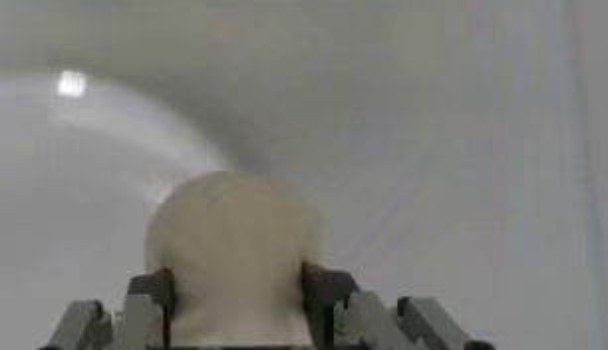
### Depth to the spot at pixel (x=392, y=183), please.
Options: 76.7 cm | 49.5 cm
49.5 cm

### Depth to the spot at pixel (x=82, y=227), please.
Options: 79.2 cm | 40.9 cm | 153.3 cm
40.9 cm

### Depth to the spot at pixel (x=90, y=108), please.
Options: 40.3 cm | 19.4 cm
40.3 cm

